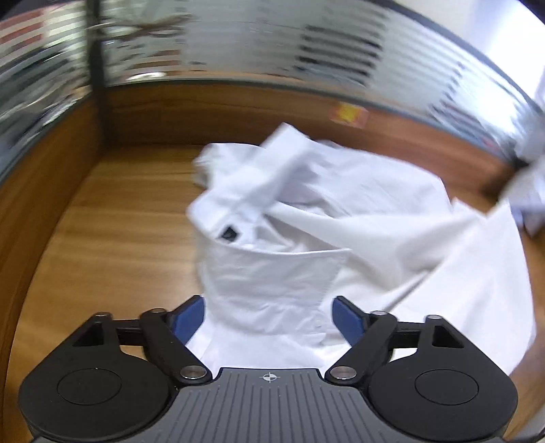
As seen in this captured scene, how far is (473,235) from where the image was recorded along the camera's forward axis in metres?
0.322

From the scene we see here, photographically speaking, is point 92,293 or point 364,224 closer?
point 92,293

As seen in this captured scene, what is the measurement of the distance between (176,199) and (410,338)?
354 mm

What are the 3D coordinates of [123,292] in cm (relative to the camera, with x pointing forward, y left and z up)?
(25.8, 17.6, -6.8)

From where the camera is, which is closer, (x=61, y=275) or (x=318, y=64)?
(x=61, y=275)

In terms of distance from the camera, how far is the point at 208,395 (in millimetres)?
50

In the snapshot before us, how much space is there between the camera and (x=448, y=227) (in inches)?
12.81

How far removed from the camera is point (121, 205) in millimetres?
339

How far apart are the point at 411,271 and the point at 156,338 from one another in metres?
0.337

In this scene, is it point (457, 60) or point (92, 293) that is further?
point (457, 60)

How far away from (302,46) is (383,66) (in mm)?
151

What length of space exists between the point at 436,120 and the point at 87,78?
71.0 cm

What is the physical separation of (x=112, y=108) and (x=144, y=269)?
35.1cm

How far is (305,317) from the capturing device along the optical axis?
0.250m

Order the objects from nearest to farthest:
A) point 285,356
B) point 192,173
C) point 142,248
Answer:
point 285,356 < point 142,248 < point 192,173

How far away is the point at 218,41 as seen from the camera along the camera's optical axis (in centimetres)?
32.3

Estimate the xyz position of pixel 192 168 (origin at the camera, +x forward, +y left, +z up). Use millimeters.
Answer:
(414, 138, 113)

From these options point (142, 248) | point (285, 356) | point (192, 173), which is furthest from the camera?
point (192, 173)

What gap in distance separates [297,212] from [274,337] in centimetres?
16.5

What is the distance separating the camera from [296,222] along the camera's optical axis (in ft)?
1.089

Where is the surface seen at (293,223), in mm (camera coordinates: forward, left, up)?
(332, -27, 15)

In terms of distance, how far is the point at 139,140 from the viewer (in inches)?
17.71

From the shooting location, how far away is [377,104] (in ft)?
1.345
